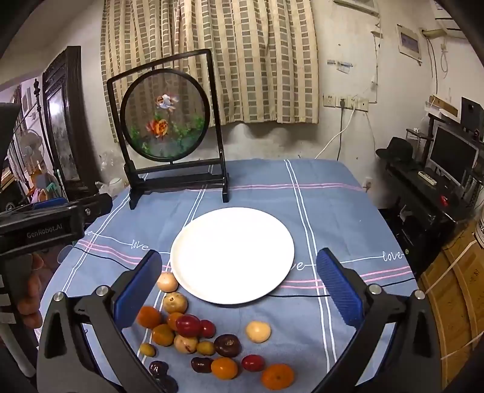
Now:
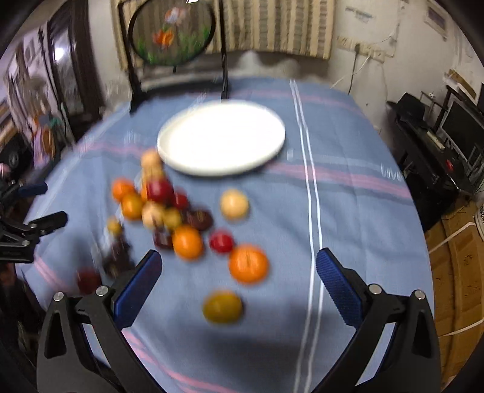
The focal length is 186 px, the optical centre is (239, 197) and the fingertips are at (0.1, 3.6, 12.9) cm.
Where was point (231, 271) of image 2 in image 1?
[265, 384]
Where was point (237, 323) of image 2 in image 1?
out of view
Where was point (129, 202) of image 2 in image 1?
[160, 334]
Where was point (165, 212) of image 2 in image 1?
[197, 342]
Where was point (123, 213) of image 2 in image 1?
[155, 341]
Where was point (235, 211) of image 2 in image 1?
[261, 337]
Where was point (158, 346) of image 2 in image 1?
out of view
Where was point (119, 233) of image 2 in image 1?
[153, 357]
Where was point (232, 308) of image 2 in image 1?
out of view
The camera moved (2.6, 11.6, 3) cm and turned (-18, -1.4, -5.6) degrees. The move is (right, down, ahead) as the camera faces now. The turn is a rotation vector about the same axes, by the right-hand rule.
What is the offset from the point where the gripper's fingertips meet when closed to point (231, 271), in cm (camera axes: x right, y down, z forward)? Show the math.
Match in image 1: (265, 384)
Lens distortion: too large to triangulate
Depth ≈ 19.0 cm
Right of the camera ≈ -0.8 cm
Down from the camera ≈ 8.0 cm
Offset = (right, down, depth) - fingertips = (-0.8, 8.0, 19.0) - (0.1, 3.6, 12.9) = (-0.9, 4.4, 6.1) cm
If I closed now, would that point be between the fingertips? no
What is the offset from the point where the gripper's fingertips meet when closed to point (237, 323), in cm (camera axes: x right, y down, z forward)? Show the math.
Match in image 1: out of view, so can't triangulate
Depth ≈ 16.9 cm
Right of the camera ≈ -0.2 cm
Down from the camera ≈ 13.8 cm
Offset = (right, down, depth) - fingertips = (-0.2, 13.8, 16.9) - (0.1, 3.6, 12.9) = (-0.3, 10.2, 4.0) cm
If I closed now, would that point be between the fingertips? no
